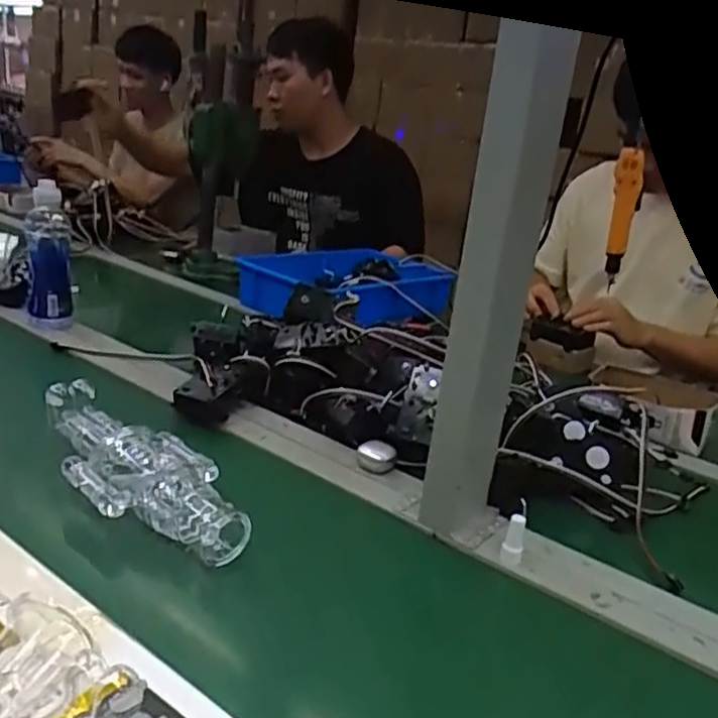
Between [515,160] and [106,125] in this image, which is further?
[106,125]

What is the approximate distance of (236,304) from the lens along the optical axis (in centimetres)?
133.2

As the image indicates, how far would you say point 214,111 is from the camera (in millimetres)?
1358

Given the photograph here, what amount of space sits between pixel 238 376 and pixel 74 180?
1.576 m

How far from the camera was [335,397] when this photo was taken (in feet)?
2.965

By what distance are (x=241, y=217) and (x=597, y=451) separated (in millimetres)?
1111

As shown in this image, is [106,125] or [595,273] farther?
[106,125]

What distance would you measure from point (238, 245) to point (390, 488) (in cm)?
95.2

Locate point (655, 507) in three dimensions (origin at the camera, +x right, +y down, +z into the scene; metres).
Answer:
(0.353, 0.177, 0.832)

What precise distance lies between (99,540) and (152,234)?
4.303 ft

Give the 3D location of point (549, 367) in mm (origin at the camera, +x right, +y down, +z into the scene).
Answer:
(334, 15, 1227)

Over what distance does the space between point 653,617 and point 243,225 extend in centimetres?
129.7

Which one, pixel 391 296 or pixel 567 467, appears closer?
pixel 567 467

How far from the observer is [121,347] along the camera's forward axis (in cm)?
108.5

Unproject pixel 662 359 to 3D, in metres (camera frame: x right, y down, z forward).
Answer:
(0.572, 0.001, 1.319)

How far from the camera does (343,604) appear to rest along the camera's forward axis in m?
0.727

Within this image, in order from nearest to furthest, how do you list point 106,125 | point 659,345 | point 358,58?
point 659,345, point 106,125, point 358,58

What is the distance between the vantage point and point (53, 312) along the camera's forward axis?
1.114 metres

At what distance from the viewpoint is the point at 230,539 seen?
64.6 centimetres

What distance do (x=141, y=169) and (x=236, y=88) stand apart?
634 millimetres

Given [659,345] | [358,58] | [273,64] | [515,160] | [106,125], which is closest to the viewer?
[515,160]

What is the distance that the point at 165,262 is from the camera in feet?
5.162

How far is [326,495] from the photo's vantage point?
2.363 ft
